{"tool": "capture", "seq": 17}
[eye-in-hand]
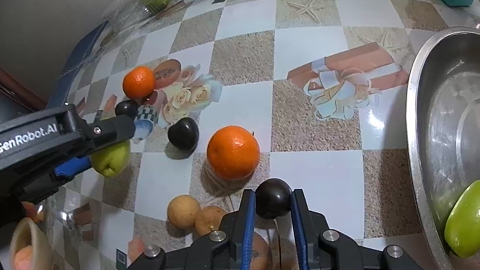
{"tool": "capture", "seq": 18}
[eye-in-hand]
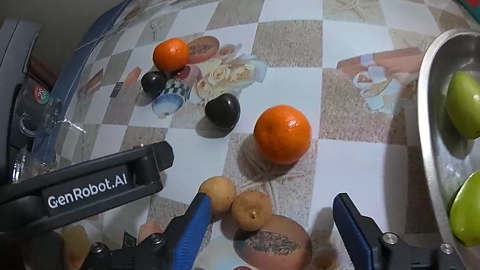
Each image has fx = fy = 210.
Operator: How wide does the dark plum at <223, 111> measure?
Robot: Around 1.0 inches.
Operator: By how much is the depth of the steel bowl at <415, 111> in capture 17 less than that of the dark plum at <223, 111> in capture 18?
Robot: 1.6 inches.
